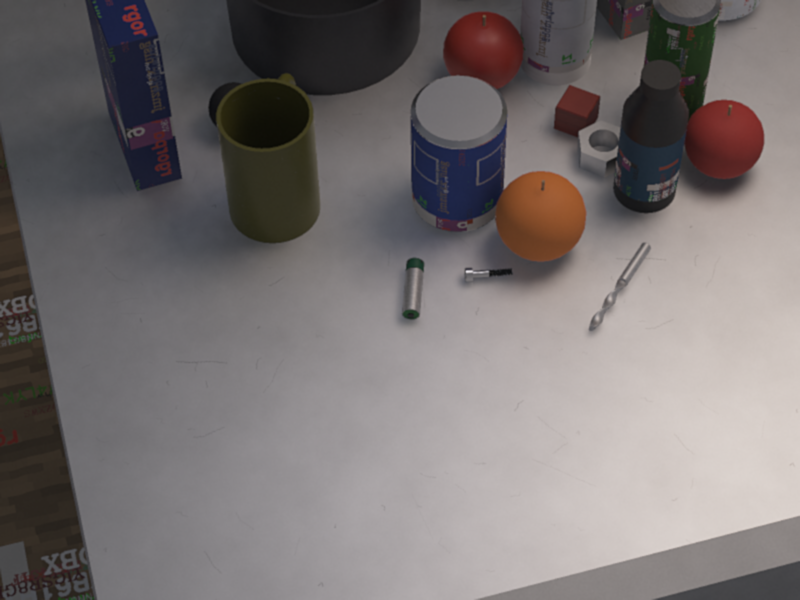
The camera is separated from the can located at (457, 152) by 1.41 m.
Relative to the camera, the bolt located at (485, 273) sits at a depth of 1.46 m.
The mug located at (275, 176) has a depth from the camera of 1.43 m.
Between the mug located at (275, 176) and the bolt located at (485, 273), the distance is 0.18 m.
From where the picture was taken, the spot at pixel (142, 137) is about 1.48 m away.
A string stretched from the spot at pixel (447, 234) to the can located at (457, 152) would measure 0.10 m.
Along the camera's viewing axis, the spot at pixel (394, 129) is 1.56 m out.
